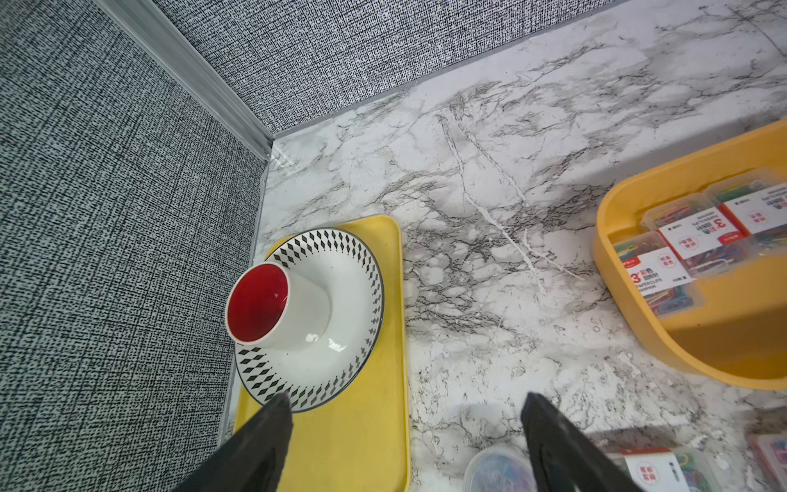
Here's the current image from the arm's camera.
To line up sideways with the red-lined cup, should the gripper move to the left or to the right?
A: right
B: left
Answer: B
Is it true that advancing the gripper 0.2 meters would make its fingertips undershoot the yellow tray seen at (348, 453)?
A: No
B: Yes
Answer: A
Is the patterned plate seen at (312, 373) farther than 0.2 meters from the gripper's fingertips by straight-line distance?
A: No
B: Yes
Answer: B
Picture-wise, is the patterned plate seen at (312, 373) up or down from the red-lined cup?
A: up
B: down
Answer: B
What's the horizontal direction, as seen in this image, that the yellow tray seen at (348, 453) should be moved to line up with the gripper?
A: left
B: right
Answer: B
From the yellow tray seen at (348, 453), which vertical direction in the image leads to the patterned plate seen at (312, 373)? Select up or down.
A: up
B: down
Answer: A
